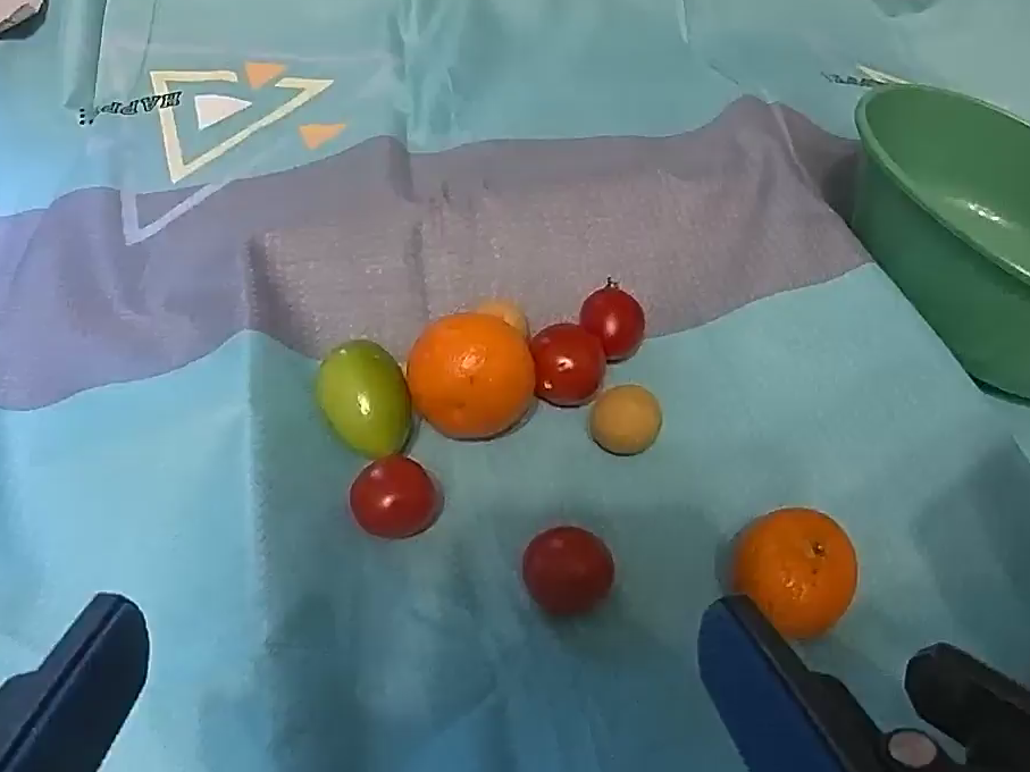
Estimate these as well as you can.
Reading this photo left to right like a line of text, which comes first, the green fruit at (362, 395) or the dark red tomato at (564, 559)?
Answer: the green fruit
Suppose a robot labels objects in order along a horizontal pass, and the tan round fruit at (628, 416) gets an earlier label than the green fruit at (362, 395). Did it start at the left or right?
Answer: right
